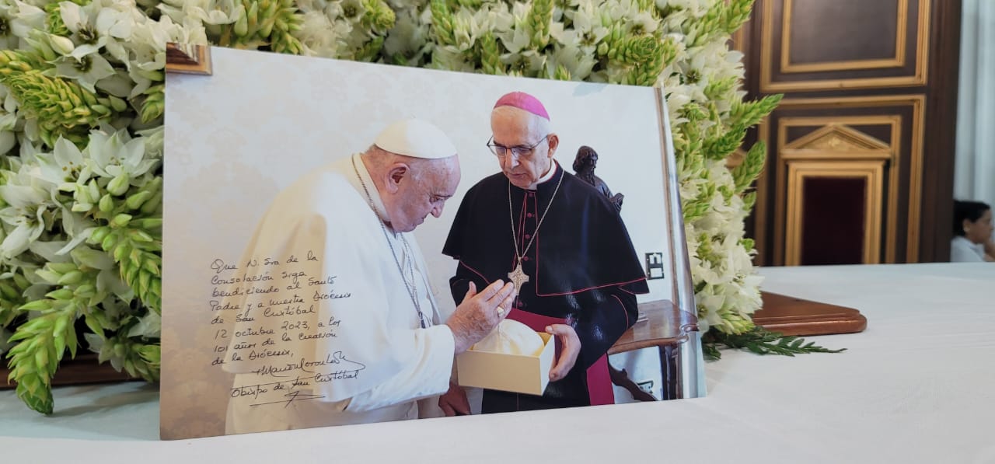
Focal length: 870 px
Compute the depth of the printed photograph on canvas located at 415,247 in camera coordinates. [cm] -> 56.2 cm, roughly.
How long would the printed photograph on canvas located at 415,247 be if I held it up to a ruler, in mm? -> 335 mm, roughly.
